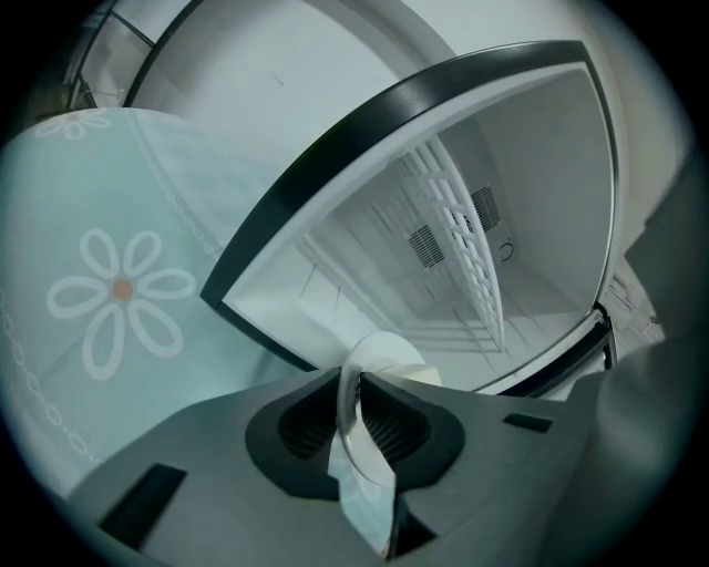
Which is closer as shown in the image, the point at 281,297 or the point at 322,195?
the point at 322,195

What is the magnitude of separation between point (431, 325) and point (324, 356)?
28.5 cm

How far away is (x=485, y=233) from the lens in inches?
11.04

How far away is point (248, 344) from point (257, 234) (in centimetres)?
13.5

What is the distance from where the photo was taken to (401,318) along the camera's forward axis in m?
0.401

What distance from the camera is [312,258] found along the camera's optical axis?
0.888 feet

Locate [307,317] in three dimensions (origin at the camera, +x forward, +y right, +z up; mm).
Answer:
(200, -57, -41)

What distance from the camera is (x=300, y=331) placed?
0.591 ft

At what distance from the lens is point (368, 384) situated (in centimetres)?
9.2

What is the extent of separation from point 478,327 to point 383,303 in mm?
207

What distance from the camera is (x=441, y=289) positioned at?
0.350 meters

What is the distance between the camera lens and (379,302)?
369 millimetres

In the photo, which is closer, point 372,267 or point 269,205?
point 269,205

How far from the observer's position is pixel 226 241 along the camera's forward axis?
0.201 metres

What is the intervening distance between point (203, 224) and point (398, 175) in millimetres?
298

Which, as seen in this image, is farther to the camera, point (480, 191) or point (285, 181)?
point (480, 191)

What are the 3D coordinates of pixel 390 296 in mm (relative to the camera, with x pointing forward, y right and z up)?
(364, 81, -28)

